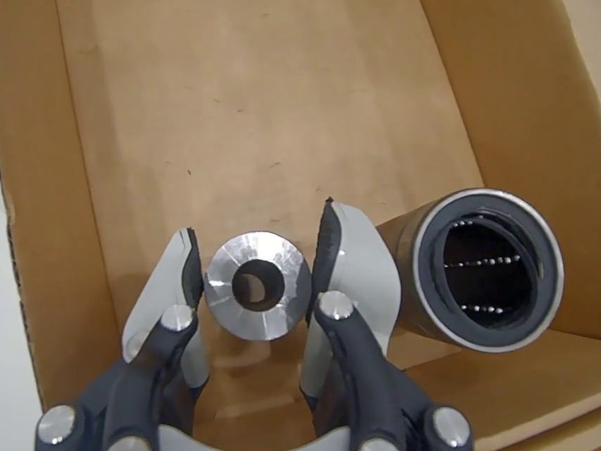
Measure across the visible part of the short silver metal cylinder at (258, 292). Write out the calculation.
True size ≈ 3.6 cm
Endpoints: (258, 231), (258, 340)
Apparent size = 340 − 231 = 109 px
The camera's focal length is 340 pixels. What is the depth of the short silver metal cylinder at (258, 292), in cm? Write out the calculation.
Distance = focal length × true size ÷ apparent size = 340 × 3.6 ÷ 109 = 11.2 cm
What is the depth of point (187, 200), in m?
0.17
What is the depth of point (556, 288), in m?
0.10
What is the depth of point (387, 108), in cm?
18.2
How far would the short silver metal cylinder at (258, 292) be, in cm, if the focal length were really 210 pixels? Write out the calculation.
Distance = focal length × true size ÷ apparent size = 210 × 3.6 ÷ 109 = 6.9 cm
